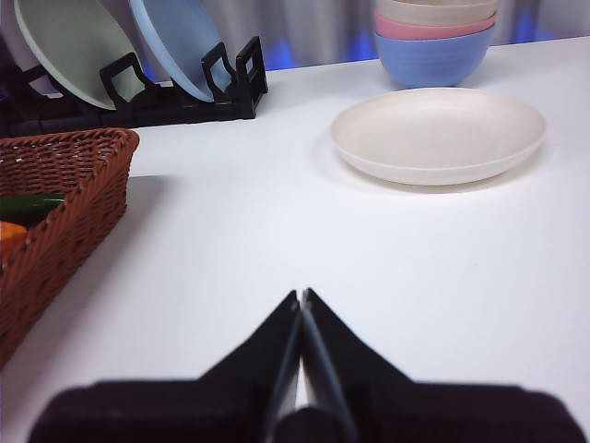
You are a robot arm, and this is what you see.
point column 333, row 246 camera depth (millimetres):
320
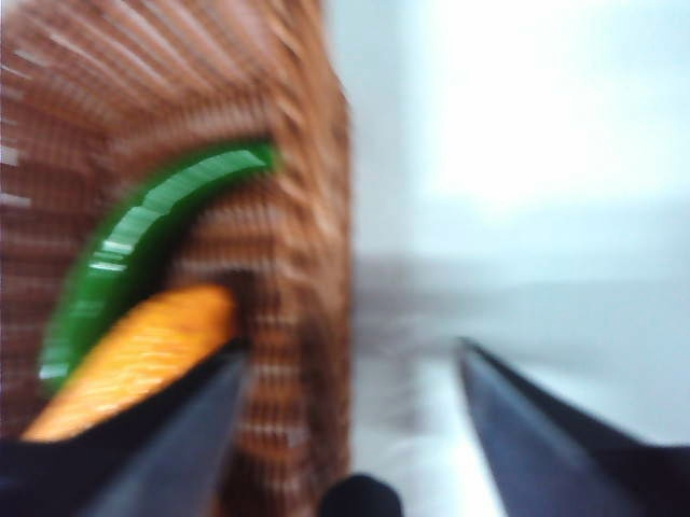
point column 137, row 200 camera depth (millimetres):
194
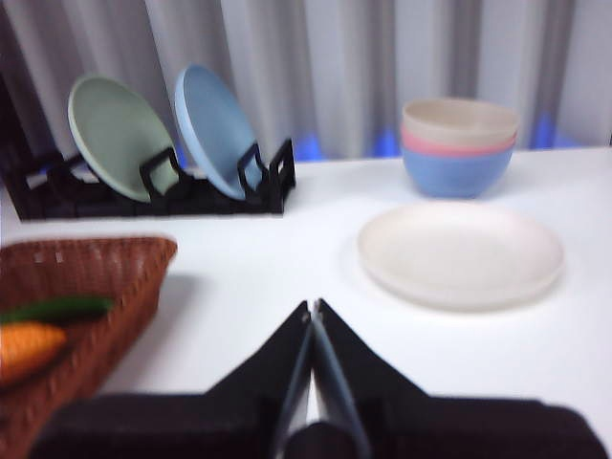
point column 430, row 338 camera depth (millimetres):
368
